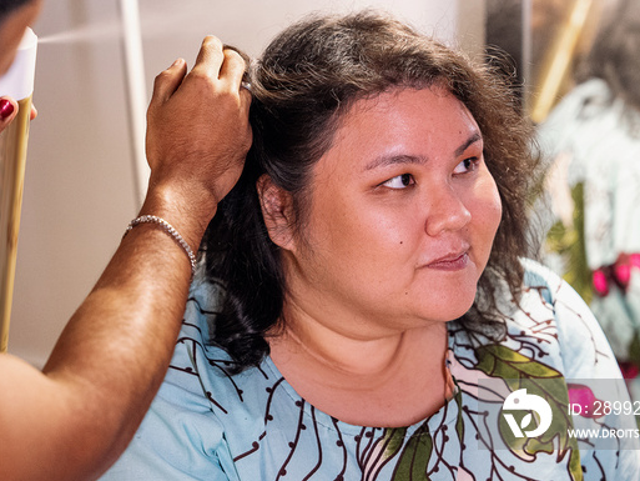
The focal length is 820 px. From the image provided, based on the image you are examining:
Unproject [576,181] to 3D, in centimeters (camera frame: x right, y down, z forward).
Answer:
(65, -15, 212)

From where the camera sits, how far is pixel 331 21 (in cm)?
148

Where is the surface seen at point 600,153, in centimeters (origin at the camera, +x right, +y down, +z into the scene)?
(71, -22, 211)

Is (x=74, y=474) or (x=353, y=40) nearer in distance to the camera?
(x=74, y=474)

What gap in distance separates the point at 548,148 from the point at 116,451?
1.64 metres

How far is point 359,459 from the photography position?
1.30 metres

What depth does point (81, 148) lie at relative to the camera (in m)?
2.03

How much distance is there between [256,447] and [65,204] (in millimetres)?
1065

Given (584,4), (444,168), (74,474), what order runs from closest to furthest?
(74,474) < (444,168) < (584,4)

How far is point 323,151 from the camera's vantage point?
4.46ft

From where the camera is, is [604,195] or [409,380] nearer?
[409,380]

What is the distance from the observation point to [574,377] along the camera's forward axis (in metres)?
1.54

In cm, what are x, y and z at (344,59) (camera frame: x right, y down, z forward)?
(4, -31, 139)

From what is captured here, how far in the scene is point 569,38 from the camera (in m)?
2.09

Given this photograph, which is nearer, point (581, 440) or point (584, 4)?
point (581, 440)

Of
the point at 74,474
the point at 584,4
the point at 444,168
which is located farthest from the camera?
the point at 584,4

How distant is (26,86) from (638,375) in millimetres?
1670

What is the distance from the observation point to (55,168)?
80.7 inches

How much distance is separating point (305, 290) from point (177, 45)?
877 millimetres

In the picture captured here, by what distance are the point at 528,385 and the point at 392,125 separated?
1.76 feet

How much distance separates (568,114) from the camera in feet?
6.98

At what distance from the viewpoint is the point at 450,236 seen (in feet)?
4.34

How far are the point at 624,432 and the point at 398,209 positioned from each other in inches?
24.1
